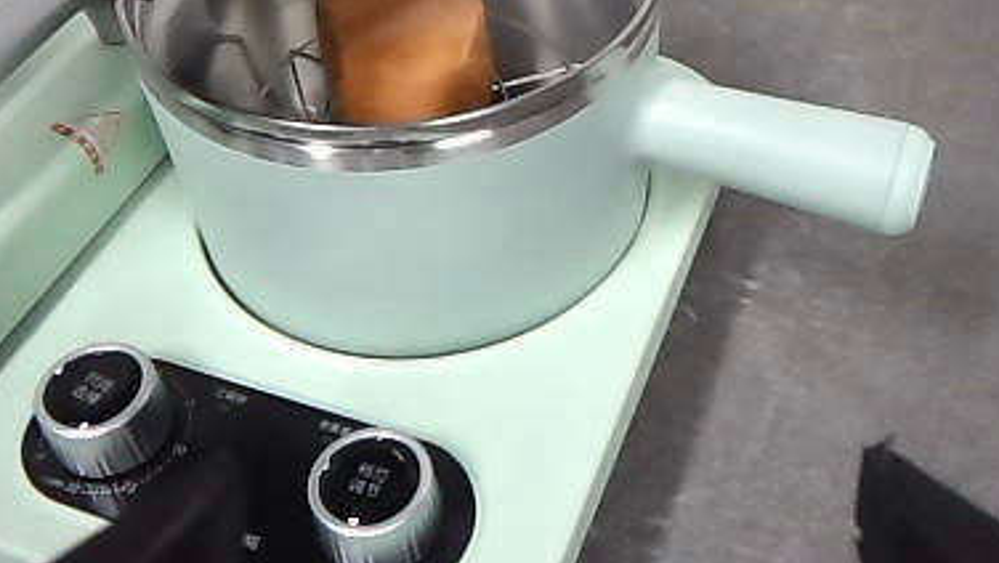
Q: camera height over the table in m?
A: 0.346 m
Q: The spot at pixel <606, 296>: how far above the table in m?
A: 0.055 m
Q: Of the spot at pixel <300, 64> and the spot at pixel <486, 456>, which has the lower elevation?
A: The spot at pixel <486, 456>
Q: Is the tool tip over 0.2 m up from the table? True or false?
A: True
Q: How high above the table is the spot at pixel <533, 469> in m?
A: 0.055 m
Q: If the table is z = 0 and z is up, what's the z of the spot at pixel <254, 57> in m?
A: 0.102 m
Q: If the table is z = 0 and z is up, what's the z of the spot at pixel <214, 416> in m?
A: 0.056 m
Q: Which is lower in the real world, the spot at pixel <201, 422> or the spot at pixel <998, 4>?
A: The spot at pixel <998, 4>
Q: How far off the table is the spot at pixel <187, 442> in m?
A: 0.056 m
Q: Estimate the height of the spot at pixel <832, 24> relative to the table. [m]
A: 0.000 m
